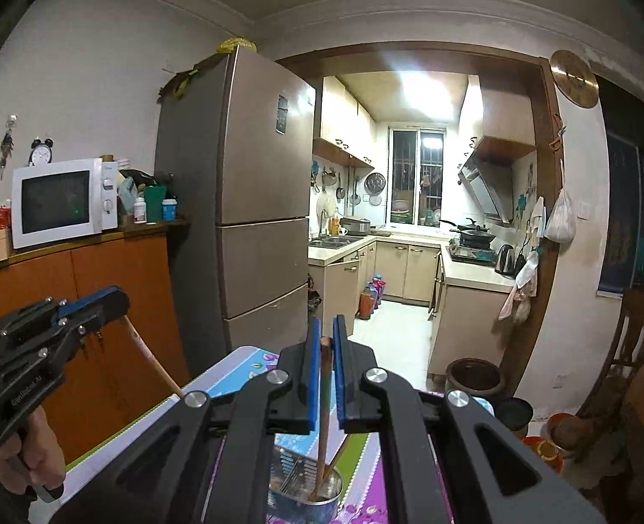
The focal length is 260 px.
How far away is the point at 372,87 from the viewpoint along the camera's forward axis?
2.097m

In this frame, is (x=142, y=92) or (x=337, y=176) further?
(x=337, y=176)

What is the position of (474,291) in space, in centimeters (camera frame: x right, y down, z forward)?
(91.6, 17.8, 138.8)

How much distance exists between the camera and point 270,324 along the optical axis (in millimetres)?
1158

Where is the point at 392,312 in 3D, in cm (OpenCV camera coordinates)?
(78.8, 56.8, 285.2)

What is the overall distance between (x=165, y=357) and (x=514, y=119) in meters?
2.216

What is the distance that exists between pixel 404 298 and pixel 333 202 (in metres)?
1.456

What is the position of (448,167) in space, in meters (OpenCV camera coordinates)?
(1.668, -1.253, 3.030)

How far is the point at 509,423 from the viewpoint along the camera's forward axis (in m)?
0.932

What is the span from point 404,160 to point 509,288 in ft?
8.228

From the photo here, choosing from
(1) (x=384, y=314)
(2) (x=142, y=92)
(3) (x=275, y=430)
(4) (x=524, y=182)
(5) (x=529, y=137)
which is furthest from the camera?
(1) (x=384, y=314)

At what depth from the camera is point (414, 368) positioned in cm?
183.4

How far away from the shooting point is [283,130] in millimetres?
1019

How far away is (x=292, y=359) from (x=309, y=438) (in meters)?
0.500

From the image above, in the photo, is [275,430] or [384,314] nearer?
[275,430]

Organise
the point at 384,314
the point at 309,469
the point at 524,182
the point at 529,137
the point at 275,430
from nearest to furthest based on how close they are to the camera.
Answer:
1. the point at 275,430
2. the point at 309,469
3. the point at 529,137
4. the point at 524,182
5. the point at 384,314

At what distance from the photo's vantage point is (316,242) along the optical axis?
8.008ft

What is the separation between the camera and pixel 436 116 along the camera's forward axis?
8.628 ft

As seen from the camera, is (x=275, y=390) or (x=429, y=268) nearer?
(x=275, y=390)

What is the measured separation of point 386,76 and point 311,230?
5.568 ft

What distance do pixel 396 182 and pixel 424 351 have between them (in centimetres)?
229.9

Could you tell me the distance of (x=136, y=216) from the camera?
2.431 ft

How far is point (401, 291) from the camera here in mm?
3092
